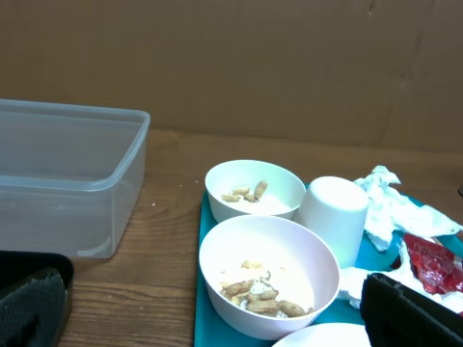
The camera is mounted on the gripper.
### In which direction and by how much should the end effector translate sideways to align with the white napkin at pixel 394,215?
Best guess: 22.2 cm to the right.

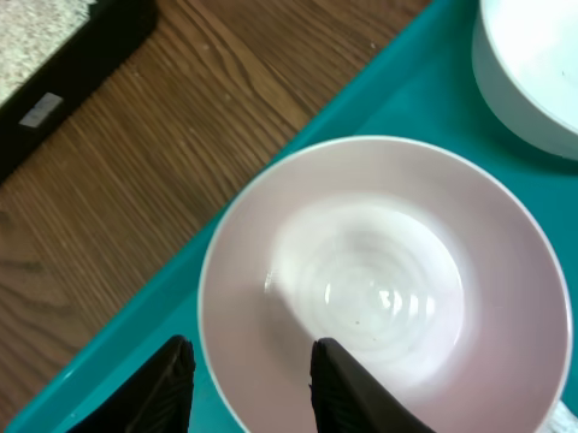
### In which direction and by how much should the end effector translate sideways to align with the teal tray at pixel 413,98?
Best guess: 7.6 cm to the right.

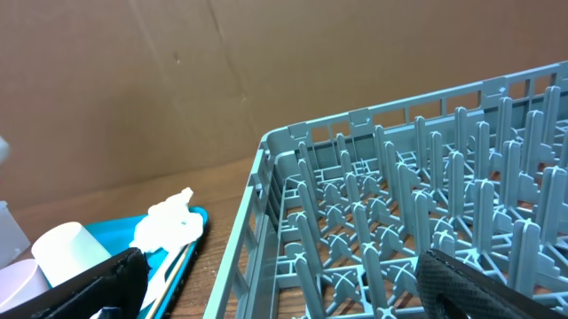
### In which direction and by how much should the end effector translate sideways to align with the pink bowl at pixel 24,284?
Best guess: 31.7 cm to the left.

